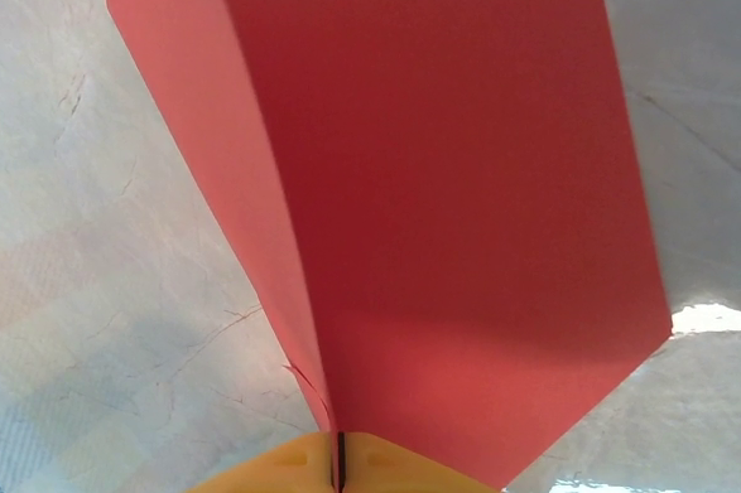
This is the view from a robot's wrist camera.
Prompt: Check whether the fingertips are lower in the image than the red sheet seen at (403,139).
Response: yes

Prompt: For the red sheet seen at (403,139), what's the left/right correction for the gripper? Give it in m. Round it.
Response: right by 0.01 m

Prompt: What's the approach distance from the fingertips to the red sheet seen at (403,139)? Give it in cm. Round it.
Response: 2 cm

